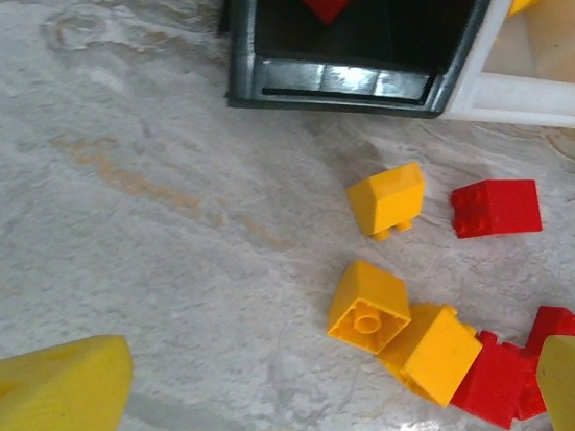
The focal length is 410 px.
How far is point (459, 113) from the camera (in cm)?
23.4
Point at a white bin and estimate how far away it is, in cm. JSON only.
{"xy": [551, 64], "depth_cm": 29.3}
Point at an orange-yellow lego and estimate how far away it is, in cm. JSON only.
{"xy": [387, 199], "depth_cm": 21.1}
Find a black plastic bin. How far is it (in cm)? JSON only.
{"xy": [391, 53], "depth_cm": 26.1}
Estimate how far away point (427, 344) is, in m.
0.204
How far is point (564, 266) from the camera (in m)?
0.285
